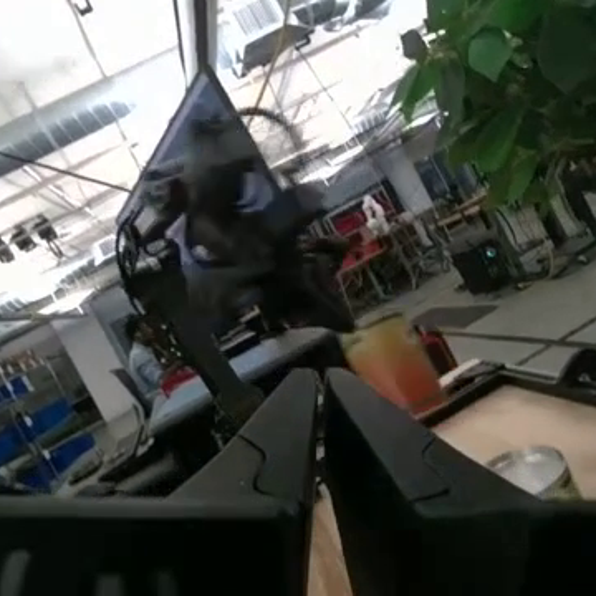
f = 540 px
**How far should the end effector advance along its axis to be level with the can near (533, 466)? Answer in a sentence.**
The forward distance from the fingertips along the tool axis to the can near (533, 466) is 8.3 in.

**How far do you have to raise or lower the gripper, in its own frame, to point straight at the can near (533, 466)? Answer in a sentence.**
In the gripper frame, the vertical correction needed to align with the can near (533, 466) is 7.2 in down.

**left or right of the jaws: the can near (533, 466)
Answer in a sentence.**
To center on the can near (533, 466), the arm must translate right.

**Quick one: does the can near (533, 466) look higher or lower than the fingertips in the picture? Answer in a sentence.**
The can near (533, 466) is lower in the picture.

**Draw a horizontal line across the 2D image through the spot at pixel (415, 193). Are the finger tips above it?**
No.

